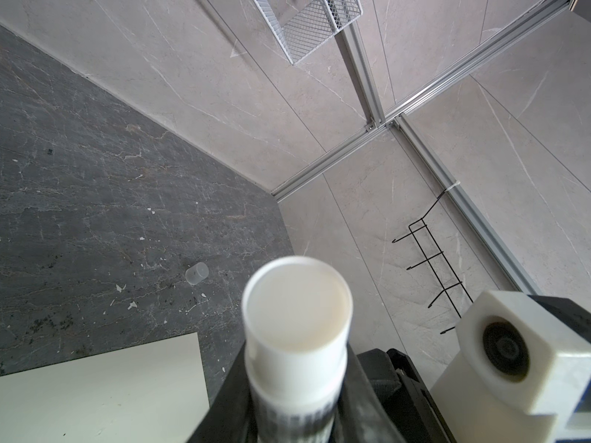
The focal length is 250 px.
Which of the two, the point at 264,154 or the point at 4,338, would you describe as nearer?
the point at 4,338

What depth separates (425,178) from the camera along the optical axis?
2.304 ft

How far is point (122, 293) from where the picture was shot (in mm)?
299

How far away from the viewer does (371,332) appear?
2.243 feet

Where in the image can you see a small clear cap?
(197, 273)

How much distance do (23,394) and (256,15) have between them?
0.550 meters

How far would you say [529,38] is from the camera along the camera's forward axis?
25.70 inches

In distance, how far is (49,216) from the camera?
26.9 centimetres

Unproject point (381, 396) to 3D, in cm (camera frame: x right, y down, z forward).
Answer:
(4.7, 9.0, 14.1)

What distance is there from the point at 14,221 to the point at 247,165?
0.539 meters

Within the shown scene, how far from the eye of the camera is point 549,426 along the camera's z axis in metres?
0.090

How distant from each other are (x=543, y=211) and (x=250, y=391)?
765 millimetres

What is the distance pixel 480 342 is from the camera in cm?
11.3

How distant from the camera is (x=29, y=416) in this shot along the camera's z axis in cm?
20.0

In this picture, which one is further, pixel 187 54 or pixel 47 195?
pixel 187 54

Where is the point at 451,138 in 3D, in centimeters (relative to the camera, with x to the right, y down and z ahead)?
(44.5, -22.1, 69.3)

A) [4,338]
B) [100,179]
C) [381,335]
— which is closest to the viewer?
[4,338]

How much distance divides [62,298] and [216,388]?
212 mm

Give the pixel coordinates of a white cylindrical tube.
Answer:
(295, 306)
